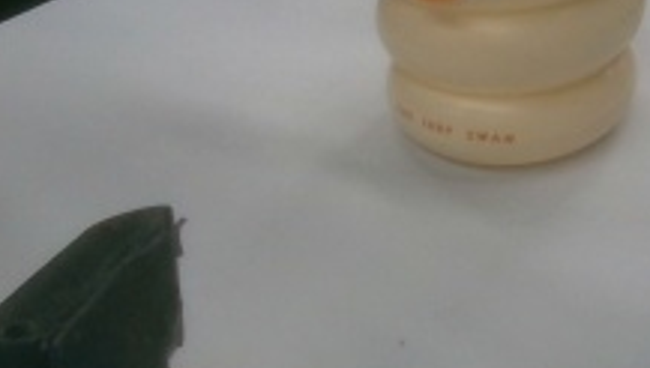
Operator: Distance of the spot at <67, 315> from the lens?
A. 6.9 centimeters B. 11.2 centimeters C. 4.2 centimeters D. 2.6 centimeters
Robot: A. 6.9 centimeters
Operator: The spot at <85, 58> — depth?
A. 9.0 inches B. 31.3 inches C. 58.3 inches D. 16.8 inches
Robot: D. 16.8 inches
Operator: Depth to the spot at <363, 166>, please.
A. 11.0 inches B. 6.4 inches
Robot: A. 11.0 inches
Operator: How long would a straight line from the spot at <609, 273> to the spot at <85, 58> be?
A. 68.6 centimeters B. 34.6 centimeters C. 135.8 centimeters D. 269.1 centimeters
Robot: B. 34.6 centimeters
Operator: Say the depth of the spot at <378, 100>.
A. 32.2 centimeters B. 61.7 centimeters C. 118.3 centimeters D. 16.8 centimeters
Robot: A. 32.2 centimeters
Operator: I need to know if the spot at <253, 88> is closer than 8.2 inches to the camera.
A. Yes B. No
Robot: B. No
